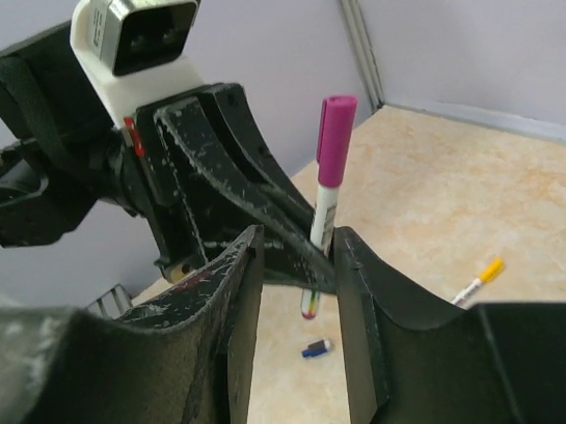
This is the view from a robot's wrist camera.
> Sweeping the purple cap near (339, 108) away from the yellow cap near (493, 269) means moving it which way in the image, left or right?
left
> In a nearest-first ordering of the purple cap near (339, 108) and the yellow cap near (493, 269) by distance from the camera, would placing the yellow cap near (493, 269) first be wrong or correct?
wrong
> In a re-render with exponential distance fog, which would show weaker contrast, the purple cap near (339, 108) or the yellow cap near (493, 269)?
the yellow cap
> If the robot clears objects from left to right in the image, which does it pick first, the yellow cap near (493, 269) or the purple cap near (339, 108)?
the purple cap
